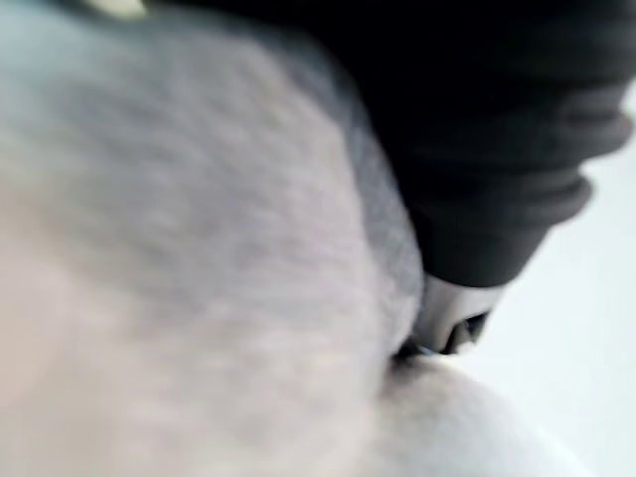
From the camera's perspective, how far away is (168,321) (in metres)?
0.08

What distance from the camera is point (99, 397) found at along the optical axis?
2.78 inches

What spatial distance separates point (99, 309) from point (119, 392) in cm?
2.0

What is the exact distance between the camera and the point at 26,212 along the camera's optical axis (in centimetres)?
7.1

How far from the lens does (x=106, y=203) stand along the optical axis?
0.256 ft

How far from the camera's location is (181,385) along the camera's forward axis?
0.08 meters

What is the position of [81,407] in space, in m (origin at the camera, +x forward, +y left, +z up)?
(0.069, 0.056, -0.037)

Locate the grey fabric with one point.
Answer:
(198, 248)

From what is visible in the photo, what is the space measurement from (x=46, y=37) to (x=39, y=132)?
0.082ft

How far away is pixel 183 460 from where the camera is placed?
77mm

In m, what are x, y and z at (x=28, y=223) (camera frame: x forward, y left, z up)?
(0.070, 0.070, 0.005)

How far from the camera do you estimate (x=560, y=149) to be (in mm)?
63

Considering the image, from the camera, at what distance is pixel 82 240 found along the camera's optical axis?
7.5cm

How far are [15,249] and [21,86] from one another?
0.131 ft
